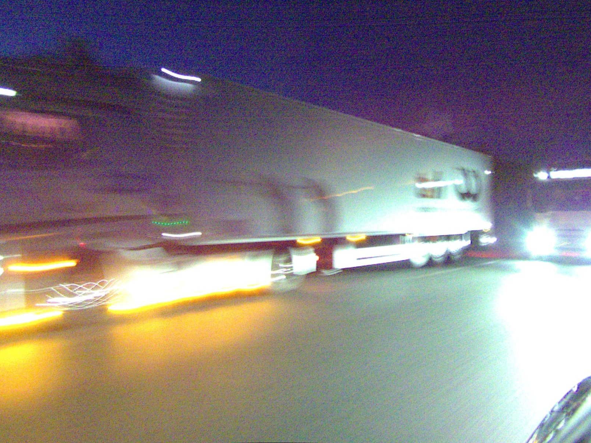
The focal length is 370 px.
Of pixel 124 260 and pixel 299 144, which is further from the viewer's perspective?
pixel 299 144

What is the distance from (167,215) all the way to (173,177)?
0.61 m

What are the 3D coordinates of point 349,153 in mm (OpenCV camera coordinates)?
(1321, -1607, 8988)

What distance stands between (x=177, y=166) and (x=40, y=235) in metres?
2.21

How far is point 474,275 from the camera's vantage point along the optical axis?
10.1 m

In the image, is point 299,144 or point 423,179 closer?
point 299,144

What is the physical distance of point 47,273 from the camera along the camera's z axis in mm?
4749

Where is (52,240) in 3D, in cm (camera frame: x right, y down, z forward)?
(-329, 25, 481)

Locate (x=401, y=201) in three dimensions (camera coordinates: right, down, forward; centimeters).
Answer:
(301, -57, 1058)

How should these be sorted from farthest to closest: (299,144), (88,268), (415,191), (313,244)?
1. (415,191)
2. (313,244)
3. (299,144)
4. (88,268)

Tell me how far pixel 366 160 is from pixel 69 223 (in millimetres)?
6785

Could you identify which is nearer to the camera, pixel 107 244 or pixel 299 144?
pixel 107 244

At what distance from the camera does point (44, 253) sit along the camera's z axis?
4.73 meters

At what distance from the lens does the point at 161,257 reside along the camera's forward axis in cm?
574

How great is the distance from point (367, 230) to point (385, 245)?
3.45ft

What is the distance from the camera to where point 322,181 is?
8312mm

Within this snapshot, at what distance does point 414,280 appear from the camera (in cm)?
921

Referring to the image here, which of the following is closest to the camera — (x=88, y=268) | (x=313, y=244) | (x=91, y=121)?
(x=91, y=121)

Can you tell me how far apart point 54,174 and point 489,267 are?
38.7 feet

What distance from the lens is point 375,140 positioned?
971 centimetres

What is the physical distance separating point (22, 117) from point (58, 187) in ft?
5.27

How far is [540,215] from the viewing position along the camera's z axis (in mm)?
14447

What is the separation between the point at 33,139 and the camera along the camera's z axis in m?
6.35
